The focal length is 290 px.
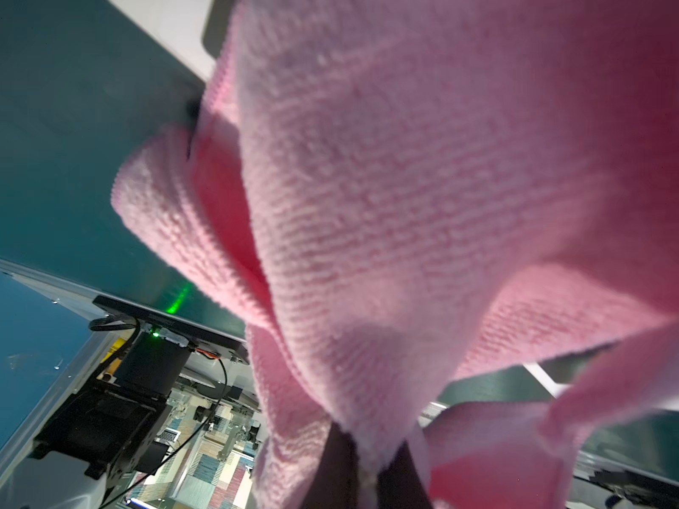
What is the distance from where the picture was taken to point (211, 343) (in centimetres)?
33.8

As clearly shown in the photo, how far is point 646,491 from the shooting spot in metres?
0.259

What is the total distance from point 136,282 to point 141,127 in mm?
206

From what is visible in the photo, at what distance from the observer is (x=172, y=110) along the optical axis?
0.087 meters

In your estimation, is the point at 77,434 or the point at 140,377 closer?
the point at 77,434

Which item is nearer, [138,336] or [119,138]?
[119,138]

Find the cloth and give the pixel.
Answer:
(431, 175)

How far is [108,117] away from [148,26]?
4.4cm

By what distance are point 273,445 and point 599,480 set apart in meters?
0.391

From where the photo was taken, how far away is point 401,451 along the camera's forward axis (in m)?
0.069

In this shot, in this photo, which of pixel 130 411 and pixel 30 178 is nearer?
pixel 30 178

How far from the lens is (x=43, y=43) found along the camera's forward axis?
8.1 cm

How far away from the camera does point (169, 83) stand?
0.259 ft

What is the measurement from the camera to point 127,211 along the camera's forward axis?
78 millimetres

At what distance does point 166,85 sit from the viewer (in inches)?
3.15

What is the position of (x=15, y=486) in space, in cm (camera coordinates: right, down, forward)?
(-25.8, 17.2, 24.0)

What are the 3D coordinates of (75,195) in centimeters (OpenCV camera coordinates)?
(-13.6, -2.8, 15.1)

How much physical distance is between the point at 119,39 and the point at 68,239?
21.3 cm
